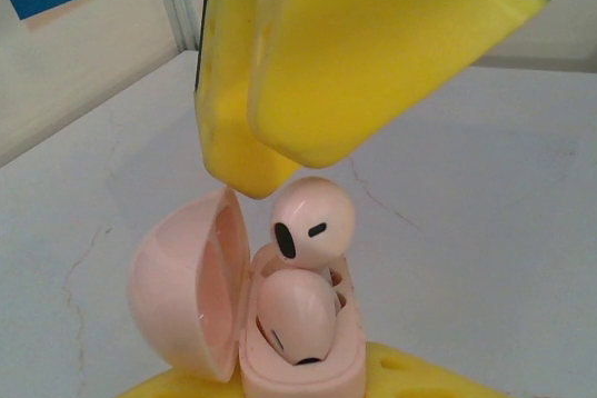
**Give the 3D coordinates of the pink earbud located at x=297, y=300 relative to the camera origin, in m, with the axis convention x right, y down, z forward.**
(-0.001, 0.014, 0.066)

